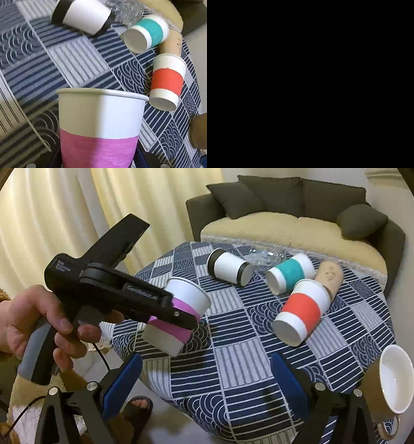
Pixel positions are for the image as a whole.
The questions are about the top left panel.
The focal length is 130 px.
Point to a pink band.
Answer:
(98, 147)

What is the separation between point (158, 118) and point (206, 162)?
0.430 ft

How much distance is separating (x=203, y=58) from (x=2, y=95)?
0.93 m

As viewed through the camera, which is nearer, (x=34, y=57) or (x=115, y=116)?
(x=115, y=116)

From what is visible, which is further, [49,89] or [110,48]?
[110,48]

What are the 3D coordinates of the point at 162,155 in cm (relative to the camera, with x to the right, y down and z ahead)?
(11.3, 13.0, 20.8)

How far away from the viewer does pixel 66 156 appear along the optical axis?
0.08 m

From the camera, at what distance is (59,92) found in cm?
8.3

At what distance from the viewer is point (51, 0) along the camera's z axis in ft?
0.74

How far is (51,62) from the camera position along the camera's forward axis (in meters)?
0.18

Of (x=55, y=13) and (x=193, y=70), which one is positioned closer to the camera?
(x=55, y=13)

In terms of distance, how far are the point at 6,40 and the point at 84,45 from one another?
0.13 metres

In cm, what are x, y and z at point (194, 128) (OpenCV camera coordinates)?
(23.3, 9.9, 26.4)

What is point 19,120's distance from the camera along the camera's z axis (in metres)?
0.13

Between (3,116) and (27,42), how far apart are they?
114mm

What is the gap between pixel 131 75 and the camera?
0.792ft

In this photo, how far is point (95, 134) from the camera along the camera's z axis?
2.77 inches

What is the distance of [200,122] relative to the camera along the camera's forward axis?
256 millimetres
